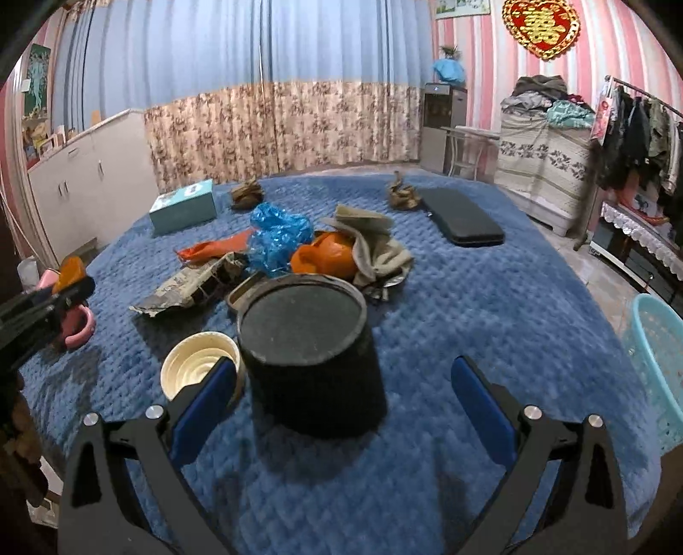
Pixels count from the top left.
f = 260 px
Prompt: Along the viewing direction, how far away is the black cylindrical can at (308, 350)? A rough figure will do.
Response: Roughly 9 centimetres

Prompt: Along the viewing direction, how far away is the cream bowl at (199, 365)? A rough figure will do.
Response: Roughly 16 centimetres

Prompt: Along the viewing direction, how far away is the black flat case at (461, 216)? A rough figure will do.
Response: Roughly 32 centimetres

Prompt: Along the viewing direction, how far away is the surface at (263, 362)? A rough figure will do.
Response: Roughly 9 centimetres

Prompt: Along the viewing direction, how far away is the surface at (364, 222)? A rough figure will do.
Response: Roughly 22 centimetres

